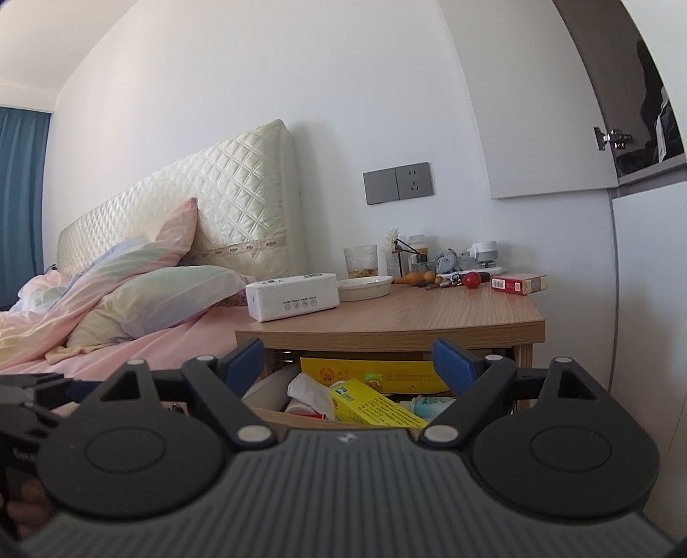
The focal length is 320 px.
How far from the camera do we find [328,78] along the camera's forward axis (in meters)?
0.805

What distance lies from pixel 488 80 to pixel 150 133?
1292mm

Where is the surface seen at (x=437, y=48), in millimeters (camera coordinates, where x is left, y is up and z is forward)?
(-238, 581, 688)

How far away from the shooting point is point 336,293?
514 mm

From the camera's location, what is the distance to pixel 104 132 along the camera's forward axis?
1275 millimetres

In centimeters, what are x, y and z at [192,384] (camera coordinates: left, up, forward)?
(4.2, -3.2, 7.5)

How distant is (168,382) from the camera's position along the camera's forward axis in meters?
0.076

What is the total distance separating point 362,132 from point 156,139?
90.7 cm

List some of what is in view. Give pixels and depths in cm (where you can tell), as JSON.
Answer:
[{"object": "red box", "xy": [518, 283], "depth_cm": 40.3}, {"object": "white dish", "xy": [364, 286], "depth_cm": 55.7}, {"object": "drawer", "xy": [275, 413]}, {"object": "red ball", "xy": [471, 279], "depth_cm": 51.8}, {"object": "white tissue pack", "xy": [292, 296], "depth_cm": 47.7}]

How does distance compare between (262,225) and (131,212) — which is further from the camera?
(131,212)

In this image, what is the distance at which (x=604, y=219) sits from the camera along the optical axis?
0.585 m

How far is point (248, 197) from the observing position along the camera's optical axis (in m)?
0.777

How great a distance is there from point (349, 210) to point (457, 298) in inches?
17.60

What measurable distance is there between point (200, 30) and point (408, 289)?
4.370ft

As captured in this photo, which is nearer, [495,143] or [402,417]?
[402,417]

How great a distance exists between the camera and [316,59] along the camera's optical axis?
0.812 metres

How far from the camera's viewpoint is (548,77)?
1.873 feet

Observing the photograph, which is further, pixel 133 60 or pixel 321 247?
pixel 133 60
